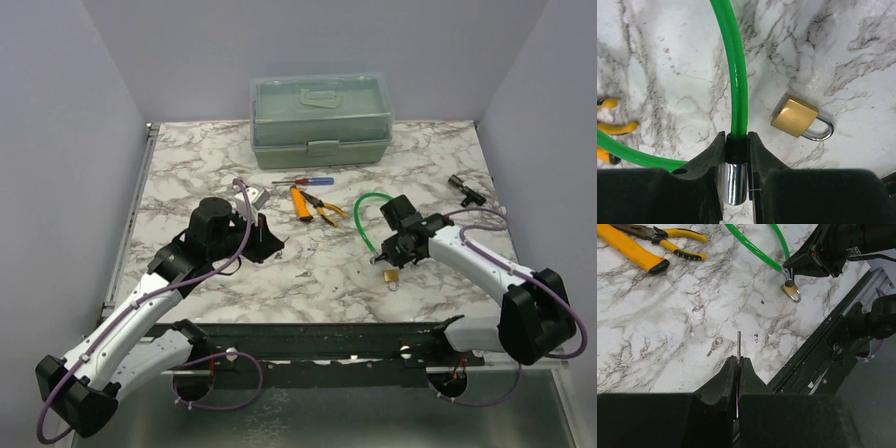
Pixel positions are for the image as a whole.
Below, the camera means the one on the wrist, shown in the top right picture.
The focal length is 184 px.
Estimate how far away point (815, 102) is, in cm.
17.0
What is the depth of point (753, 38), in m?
0.153
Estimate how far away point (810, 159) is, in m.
0.210
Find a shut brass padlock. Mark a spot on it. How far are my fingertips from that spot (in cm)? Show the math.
Where the fingertips would meet: pixel (740, 137), depth ~ 14.9 cm
Shut brass padlock: pixel (794, 116), depth ~ 17.0 cm
Ahead = object depth - fingertip depth = 17.0 - 14.9 = 2.1 cm
Right of the fingertips ~ 4.9 cm
Down from the fingertips ~ -1.7 cm
Distance = sqrt(ahead**2 + right**2 + down**2) = sqrt(2.1**2 + 4.9**2 + (-1.7)**2) = 5.6 cm
